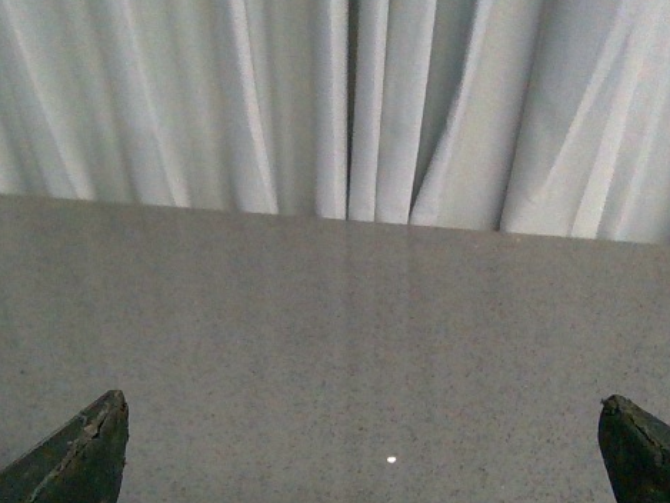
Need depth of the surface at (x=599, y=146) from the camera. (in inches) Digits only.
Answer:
22
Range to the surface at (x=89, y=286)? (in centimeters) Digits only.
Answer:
56
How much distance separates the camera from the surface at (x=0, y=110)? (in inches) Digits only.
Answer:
29
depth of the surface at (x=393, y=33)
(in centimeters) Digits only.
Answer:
56
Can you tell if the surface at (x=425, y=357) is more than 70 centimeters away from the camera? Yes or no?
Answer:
no
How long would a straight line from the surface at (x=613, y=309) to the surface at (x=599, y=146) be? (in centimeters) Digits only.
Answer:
16
